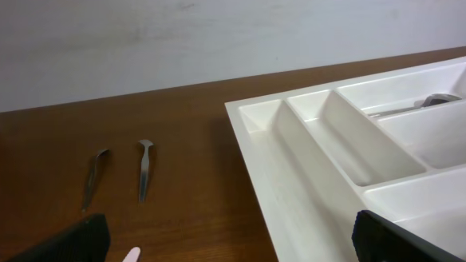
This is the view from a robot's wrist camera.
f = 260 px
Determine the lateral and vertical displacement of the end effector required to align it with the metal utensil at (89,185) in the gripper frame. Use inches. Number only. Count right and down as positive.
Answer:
(-7.9, 5.9)
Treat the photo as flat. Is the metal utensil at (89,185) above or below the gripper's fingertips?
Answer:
above
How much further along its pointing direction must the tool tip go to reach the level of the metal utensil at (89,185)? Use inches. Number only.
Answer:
8.6
